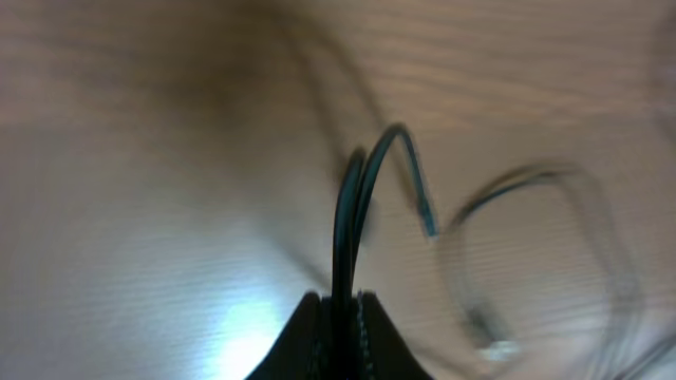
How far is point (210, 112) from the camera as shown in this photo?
18.9cm

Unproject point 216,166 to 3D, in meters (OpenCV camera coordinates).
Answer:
(-0.069, -0.014, 0.191)

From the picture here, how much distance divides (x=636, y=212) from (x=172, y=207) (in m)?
0.379

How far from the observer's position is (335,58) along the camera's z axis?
0.210m

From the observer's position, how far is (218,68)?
0.620 ft

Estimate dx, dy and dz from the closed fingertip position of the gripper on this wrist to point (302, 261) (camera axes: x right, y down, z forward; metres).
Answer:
(-0.022, 0.009, 0.114)

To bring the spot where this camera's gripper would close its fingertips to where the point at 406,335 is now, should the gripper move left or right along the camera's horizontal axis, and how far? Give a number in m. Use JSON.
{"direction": "right", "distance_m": 0.046}

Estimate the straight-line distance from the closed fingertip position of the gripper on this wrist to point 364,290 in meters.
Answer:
0.132

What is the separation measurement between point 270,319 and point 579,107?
0.950 ft

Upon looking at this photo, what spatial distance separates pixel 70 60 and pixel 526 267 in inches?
12.63

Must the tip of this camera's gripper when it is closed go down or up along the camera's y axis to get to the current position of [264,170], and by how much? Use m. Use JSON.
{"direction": "up", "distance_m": 0.046}

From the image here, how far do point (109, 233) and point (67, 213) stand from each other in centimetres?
2.1

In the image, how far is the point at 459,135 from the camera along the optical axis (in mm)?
242

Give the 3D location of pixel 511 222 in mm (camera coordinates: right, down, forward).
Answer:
(130, 24, 260)

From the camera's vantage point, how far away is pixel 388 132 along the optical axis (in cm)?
22.4

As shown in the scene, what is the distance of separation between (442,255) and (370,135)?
0.324ft

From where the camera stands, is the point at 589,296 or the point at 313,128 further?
the point at 589,296

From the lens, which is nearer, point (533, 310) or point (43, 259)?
point (43, 259)

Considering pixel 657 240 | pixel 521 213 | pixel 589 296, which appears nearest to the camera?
pixel 521 213

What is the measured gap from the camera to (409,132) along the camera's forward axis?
0.229 metres

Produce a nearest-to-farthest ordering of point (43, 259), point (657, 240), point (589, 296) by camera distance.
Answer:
1. point (43, 259)
2. point (589, 296)
3. point (657, 240)

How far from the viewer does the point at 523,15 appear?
0.257m

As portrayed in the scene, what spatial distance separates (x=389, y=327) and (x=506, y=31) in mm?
259

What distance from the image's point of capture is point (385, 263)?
0.744 ft

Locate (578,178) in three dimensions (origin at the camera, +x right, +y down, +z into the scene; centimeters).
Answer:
(19.7, -1.0, 28.2)

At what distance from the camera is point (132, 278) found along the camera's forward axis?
17.9 centimetres

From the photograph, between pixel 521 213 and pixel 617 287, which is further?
pixel 617 287
